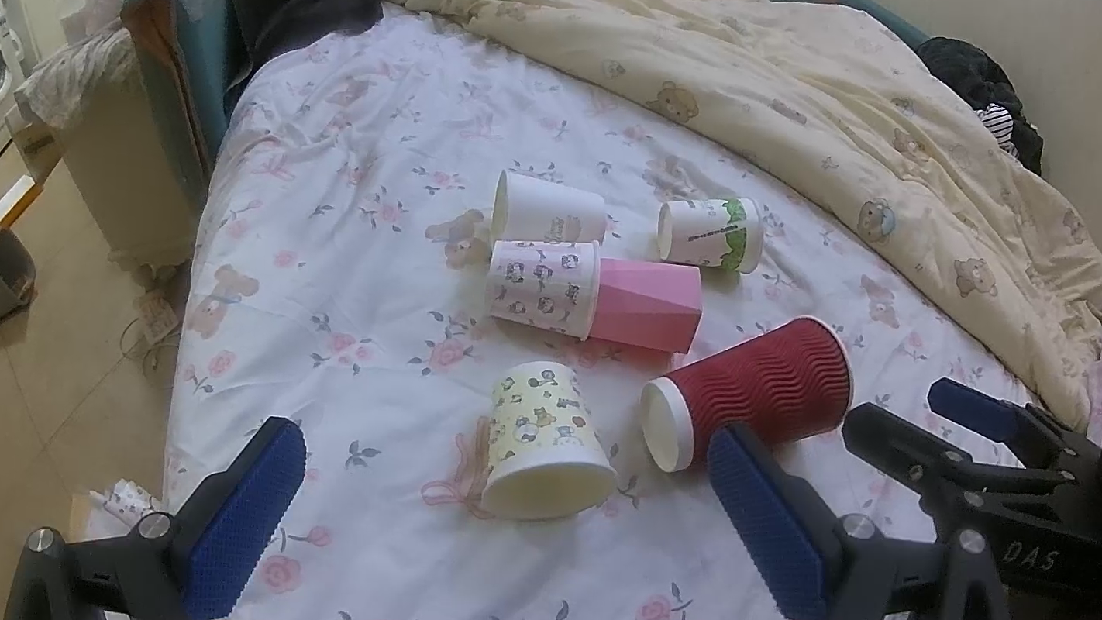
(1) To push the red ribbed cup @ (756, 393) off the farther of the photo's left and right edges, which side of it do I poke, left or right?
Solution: right
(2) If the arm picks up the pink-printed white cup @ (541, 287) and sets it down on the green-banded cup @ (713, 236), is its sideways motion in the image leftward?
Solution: no
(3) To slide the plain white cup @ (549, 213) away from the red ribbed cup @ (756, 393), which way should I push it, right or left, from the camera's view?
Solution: left
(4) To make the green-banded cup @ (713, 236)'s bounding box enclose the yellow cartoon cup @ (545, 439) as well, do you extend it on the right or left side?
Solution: left
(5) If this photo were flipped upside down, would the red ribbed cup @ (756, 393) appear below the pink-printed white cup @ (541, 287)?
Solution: no
